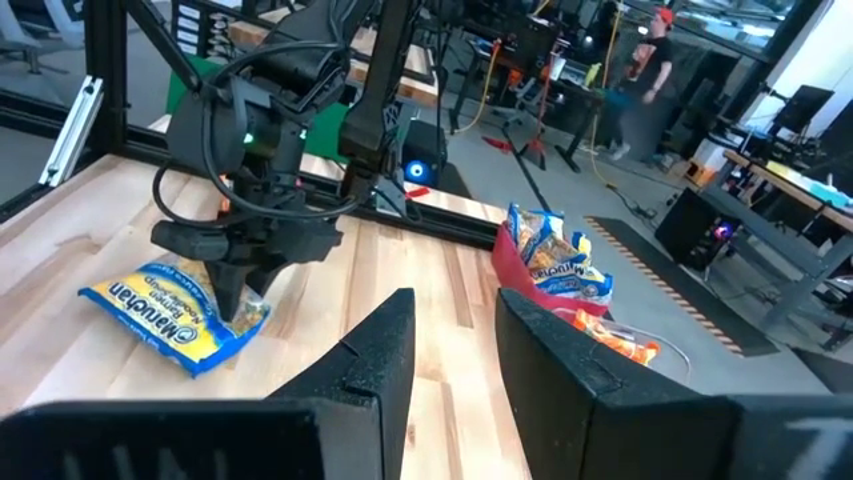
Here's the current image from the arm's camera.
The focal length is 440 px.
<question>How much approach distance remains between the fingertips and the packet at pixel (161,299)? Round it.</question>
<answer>~26 cm</answer>
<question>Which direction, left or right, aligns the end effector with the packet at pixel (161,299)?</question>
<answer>left</answer>
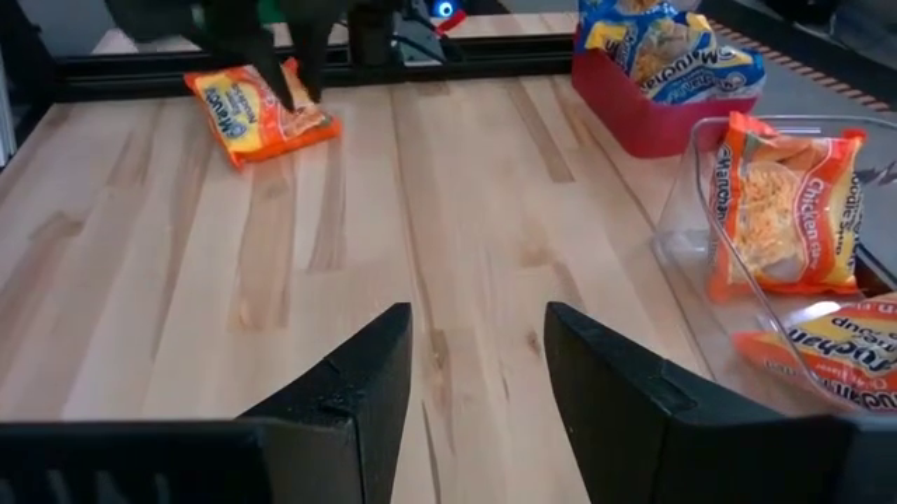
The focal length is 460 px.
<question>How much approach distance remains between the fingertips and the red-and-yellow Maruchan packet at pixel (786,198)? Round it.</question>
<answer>~23 cm</answer>
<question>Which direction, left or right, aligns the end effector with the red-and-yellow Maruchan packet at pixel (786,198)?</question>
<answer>right</answer>
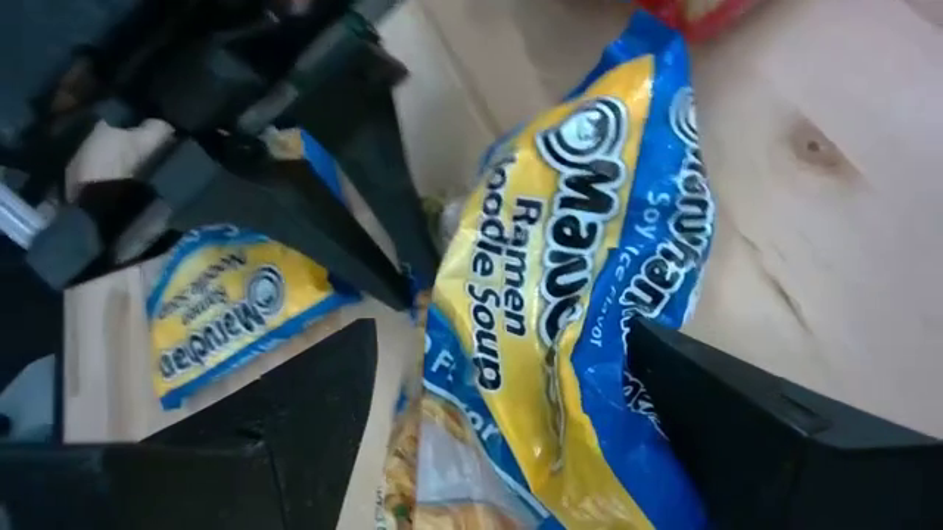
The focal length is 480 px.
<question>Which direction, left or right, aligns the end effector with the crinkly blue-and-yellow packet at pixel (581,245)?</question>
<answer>right</answer>
